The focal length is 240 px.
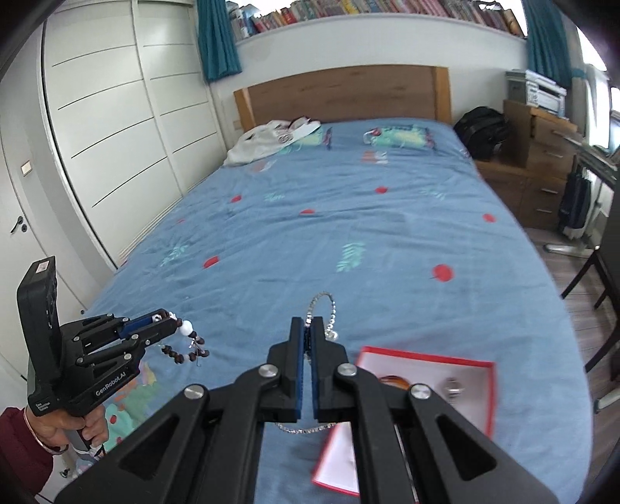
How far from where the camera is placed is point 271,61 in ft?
4.17

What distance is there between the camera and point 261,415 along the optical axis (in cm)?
6.4

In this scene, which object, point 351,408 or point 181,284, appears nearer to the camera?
point 351,408

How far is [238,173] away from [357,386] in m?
1.25

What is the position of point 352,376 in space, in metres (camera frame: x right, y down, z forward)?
(0.016, 0.040, 0.075)

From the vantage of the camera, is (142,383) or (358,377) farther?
(142,383)

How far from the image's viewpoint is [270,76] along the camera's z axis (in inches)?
53.34

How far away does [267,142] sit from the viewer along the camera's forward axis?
1.27 metres

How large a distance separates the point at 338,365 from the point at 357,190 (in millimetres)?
725

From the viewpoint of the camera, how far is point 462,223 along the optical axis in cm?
53.1

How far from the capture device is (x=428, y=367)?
28.8 centimetres

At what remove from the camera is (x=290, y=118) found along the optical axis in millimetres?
1514

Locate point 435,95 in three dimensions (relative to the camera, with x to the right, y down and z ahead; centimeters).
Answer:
(84.2, -108.2, 110.2)

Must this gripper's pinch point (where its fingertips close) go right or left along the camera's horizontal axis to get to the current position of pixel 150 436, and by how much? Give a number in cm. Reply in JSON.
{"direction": "left", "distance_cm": 4.5}

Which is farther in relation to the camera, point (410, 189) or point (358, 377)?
point (410, 189)

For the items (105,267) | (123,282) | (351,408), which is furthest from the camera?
(105,267)

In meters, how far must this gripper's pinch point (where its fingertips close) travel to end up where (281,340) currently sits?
0.27

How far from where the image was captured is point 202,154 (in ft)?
5.23

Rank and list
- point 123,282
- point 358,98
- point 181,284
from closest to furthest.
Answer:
point 181,284 → point 123,282 → point 358,98

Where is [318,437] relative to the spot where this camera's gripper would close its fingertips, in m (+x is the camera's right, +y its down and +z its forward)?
(0.015, 0.193, 0.121)

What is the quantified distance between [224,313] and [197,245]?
318 millimetres

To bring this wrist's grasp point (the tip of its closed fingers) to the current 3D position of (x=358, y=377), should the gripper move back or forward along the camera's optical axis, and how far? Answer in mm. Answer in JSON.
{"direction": "back", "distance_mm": 55}

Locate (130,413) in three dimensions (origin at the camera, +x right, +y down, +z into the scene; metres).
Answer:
(-0.342, 0.296, 0.293)

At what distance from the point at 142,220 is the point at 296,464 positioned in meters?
1.42

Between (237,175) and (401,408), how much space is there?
1225 mm

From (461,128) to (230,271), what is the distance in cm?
158.2

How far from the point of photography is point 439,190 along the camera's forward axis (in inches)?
26.54
